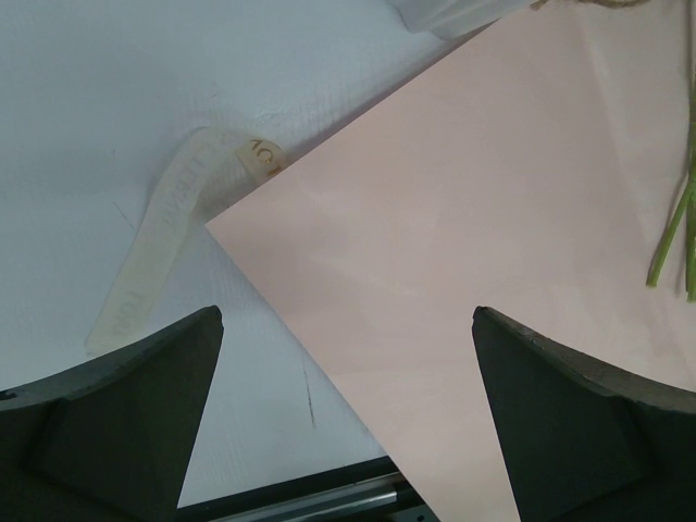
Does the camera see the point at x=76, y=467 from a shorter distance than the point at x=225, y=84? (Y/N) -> Y.
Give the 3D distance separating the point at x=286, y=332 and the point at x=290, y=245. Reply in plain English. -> I'd say 6.1 cm.
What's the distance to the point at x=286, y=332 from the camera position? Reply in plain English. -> Somewhere near 29.0 cm.
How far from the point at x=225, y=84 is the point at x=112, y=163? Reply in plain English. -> Estimated: 7.7 cm.
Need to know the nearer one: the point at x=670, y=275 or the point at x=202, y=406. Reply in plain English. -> Going with the point at x=202, y=406.
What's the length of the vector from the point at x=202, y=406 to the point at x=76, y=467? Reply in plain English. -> It comes to 6.1 cm.
